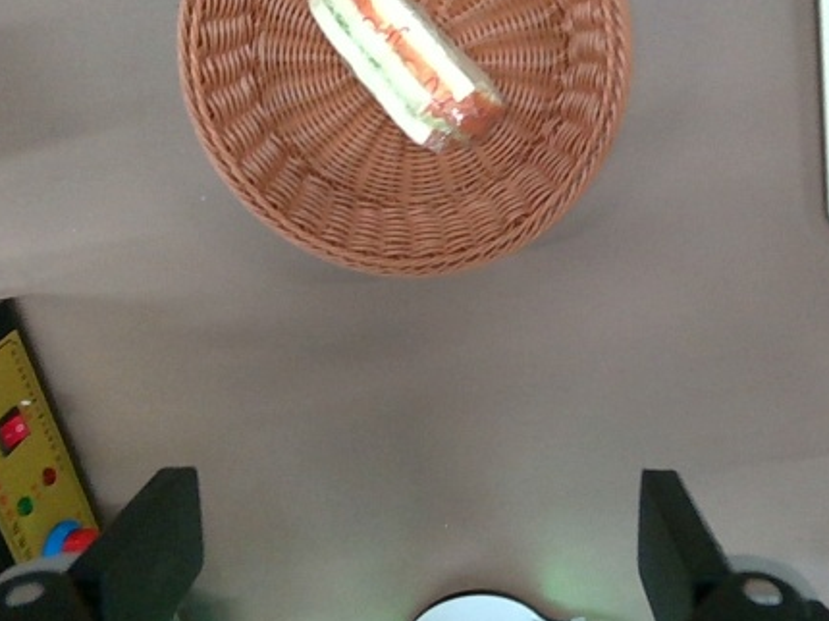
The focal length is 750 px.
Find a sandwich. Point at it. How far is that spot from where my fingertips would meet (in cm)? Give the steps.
Where the fingertips would meet: at (426, 481), depth ≈ 16.3 cm
Sandwich: at (405, 49), depth ≈ 43.7 cm
Forward = object depth − fingertip depth = 43.7 − 16.3 = 27.4 cm
Right of the fingertips ≈ -3.2 cm
Down from the fingertips ≈ -16.5 cm
Total distance = √(forward² + right² + down²) = √(27.4² + (-3.2)² + (-16.5)²) = 32.1 cm
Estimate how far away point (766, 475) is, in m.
0.666
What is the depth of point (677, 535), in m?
0.120
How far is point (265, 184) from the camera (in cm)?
52.0
